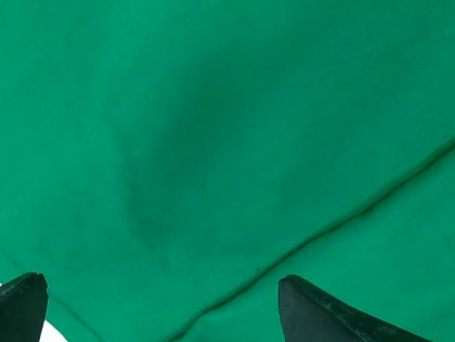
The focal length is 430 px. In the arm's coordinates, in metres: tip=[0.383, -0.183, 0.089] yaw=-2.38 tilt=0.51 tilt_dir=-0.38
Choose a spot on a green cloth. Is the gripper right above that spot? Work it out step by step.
Green cloth: at (166, 139)
Going straight down, the gripper lands at: (196, 209)
Offset right in the image ≈ -0.015 m
Offset up in the image ≈ 0.034 m
Image right, in the arm's axes = (cos(yaw), sin(yaw)) = (cos(-2.38), sin(-2.38)) = (-0.724, -0.690)
Image up, in the arm's axes = (-sin(yaw), cos(yaw)) = (0.690, -0.724)
Move = offset right × image right + offset up × image up = -0.015 × (-0.724, -0.690) + 0.034 × (0.690, -0.724) = (0.034, -0.014) m
New position = tip + move = (0.383, -0.183) + (0.034, -0.014) = (0.417, -0.197) m
Distance to move = √(0.034² + (-0.014)²) = 0.037 m
Lined up (within 0.02 m)? 0.037 ≥ 0.02, so no
